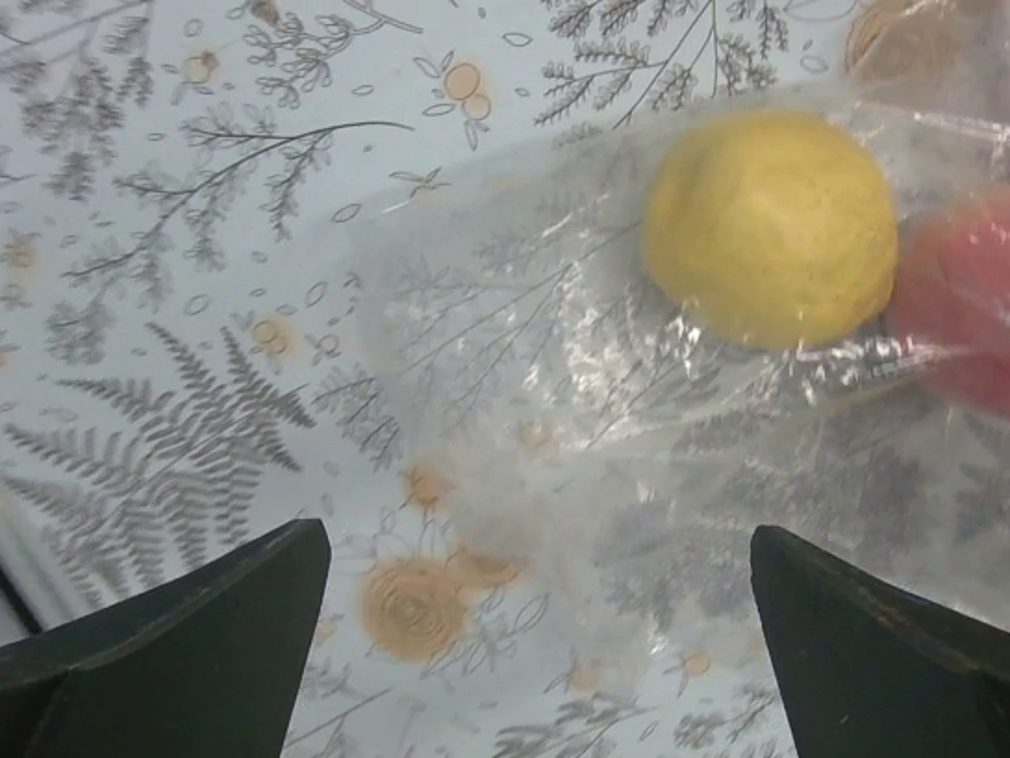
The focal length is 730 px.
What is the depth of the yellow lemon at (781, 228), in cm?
21.6
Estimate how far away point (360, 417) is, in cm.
28.2
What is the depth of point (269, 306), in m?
0.273
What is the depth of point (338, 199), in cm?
26.5
